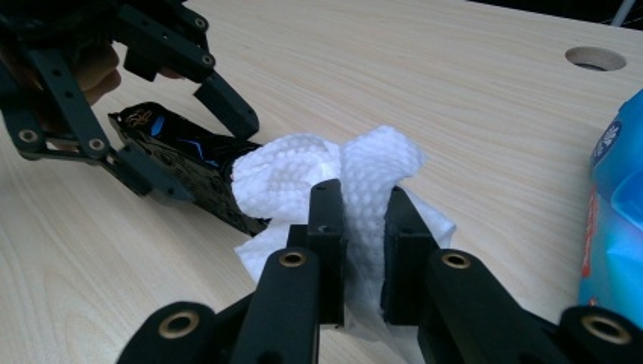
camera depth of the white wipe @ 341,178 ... 9.6 cm
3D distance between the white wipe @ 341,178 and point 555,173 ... 20.0 cm
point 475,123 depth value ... 26.6 cm
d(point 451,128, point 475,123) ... 2.1 cm
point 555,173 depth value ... 22.3 cm
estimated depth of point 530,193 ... 21.3 cm
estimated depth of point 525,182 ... 22.0 cm
